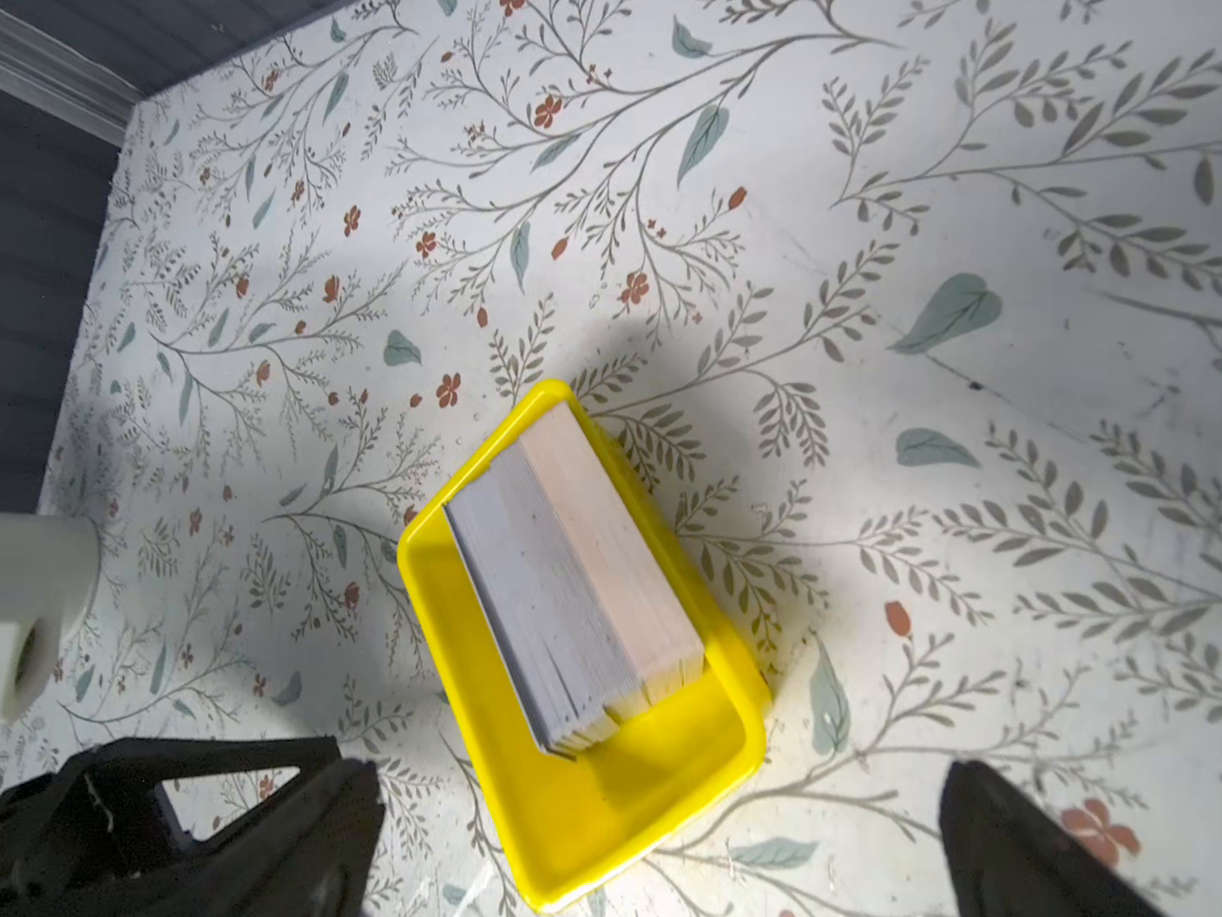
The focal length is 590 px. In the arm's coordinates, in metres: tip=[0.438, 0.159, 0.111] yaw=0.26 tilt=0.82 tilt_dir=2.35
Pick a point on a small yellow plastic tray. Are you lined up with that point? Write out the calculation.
Small yellow plastic tray: at (584, 813)
Going straight down, the gripper lands at: (820, 708)
Gap right in the picture ≈ -0.075 m
Gap up in the picture ≈ -0.035 m
Picture right, in the arm's axes = (cos(yaw), sin(yaw)) = (cos(0.26), sin(0.26)) = (0.966, 0.257)
Picture up, in the arm's axes = (-sin(yaw), cos(yaw)) = (-0.257, 0.966)
Move = gap right * picture right + gap up * picture up = -0.075 * (0.966, 0.257) + (-0.035) * (-0.257, 0.966) = (-0.063, -0.053) m
Target = tip + move = (0.438, 0.159) + (-0.063, -0.053) = (0.375, 0.106) m
Length of the move = sqrt((-0.063)^2 + (-0.053)^2) = 0.082 m
Lined up (within 0.02 m)? 0.082 >= 0.02, so no
